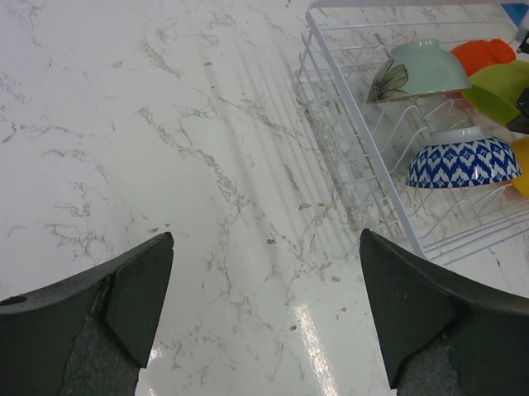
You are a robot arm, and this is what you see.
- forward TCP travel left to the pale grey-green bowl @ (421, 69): 10.2 in
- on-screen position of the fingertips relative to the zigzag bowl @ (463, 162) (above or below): below
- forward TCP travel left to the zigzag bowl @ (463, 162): 6.0 in
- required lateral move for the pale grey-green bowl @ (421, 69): right
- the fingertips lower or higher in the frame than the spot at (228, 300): higher
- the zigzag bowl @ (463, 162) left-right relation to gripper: right
